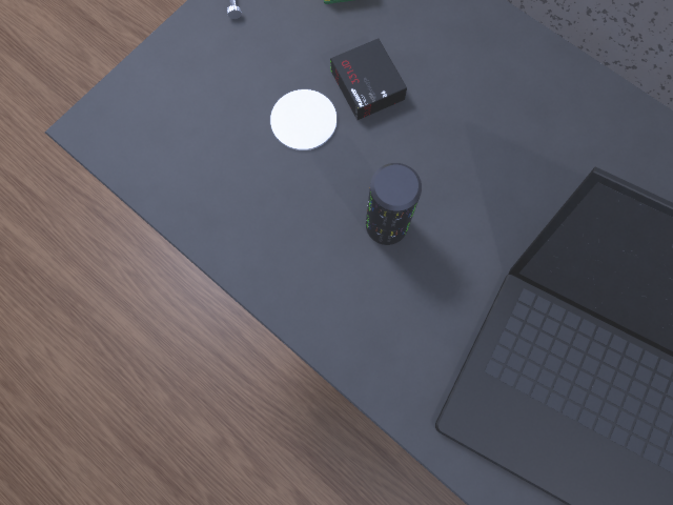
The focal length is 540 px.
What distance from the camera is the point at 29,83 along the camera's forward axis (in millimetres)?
1769

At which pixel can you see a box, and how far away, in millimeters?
[368, 79], 703 millimeters

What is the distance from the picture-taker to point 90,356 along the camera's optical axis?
60.44 inches

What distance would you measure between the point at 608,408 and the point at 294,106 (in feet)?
1.74

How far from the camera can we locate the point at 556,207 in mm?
685

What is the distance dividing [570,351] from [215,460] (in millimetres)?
1116

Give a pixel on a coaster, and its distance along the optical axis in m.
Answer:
(303, 120), 0.718 m

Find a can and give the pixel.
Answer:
(392, 202)

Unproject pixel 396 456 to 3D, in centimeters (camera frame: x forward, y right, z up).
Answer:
(145.4, 16.2, -54.6)

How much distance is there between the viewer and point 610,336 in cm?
63.0

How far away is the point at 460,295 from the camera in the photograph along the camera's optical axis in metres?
0.66

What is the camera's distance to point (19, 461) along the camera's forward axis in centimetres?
146.4

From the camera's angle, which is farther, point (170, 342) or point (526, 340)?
point (170, 342)

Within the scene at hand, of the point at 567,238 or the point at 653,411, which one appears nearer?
the point at 567,238

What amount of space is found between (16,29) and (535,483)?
2049 mm

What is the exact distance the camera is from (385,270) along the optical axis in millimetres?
667

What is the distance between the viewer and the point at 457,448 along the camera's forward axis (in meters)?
0.61

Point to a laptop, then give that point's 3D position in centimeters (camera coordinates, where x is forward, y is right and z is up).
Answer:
[579, 355], at (62.4, 28.0, -11.8)

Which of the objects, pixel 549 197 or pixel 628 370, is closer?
pixel 628 370

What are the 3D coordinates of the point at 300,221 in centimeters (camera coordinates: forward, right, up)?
(68.5, -4.6, 3.9)

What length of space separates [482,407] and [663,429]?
0.657ft
